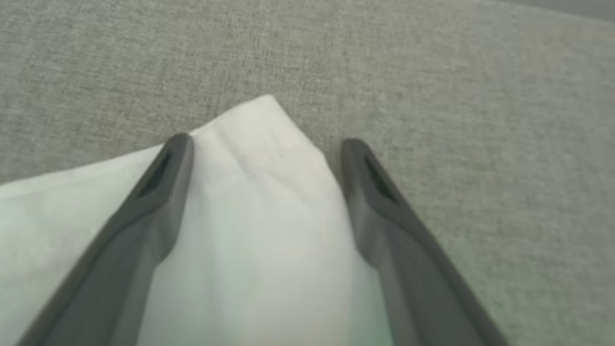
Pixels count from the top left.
The photo places point (561, 252) at a depth of 0.120 metres.
From the look of it, point (505, 263) is 0.115 metres from the camera.
A string stretched from point (600, 301) to point (561, 252) would measure 0.016 metres.
The distance from the camera to point (600, 301) is 0.117 metres.
Measured in 3D, the distance from point (505, 263) to point (571, 245) is 0.024 metres.
The distance between the lens and point (556, 170) is 0.130 metres.
The segment joining point (478, 195) and point (556, 170) has a length of 0.031 metres.
